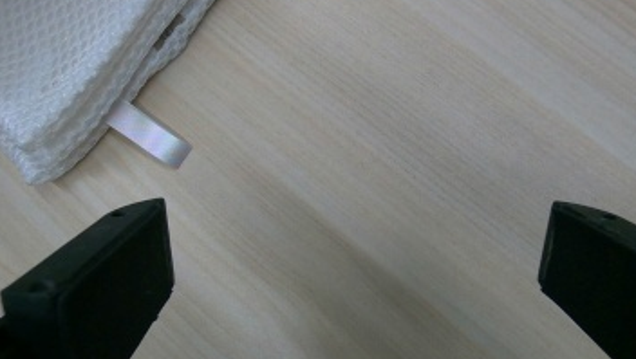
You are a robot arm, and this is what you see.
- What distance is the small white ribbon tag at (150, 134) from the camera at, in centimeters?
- 14.8 cm.
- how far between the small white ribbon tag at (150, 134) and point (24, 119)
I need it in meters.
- 0.045 m.
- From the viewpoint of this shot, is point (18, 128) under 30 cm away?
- Yes.
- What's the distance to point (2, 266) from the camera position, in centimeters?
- 14.9 cm.
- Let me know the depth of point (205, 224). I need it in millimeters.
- 143 mm.
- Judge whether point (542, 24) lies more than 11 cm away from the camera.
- Yes.
